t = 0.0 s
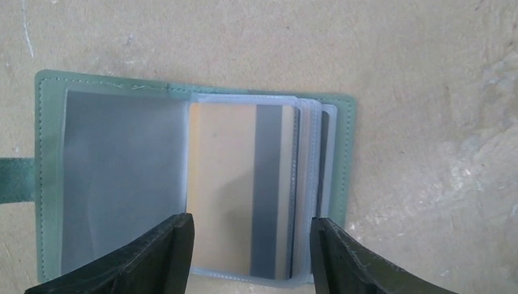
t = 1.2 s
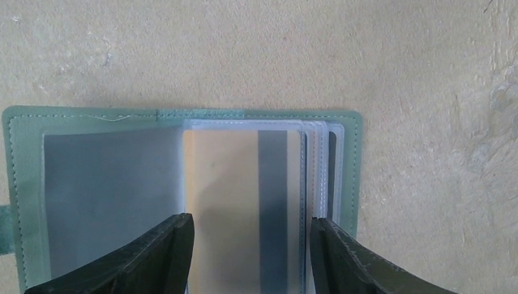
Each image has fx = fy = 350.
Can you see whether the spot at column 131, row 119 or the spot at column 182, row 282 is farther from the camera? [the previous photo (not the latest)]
Looks like the spot at column 131, row 119.
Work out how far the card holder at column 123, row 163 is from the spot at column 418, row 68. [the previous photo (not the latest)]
It comes to 16.1 centimeters.
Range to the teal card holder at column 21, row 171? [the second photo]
Close to 14.0 centimeters.
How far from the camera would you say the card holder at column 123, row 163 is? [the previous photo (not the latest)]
It's 17.1 centimeters away.
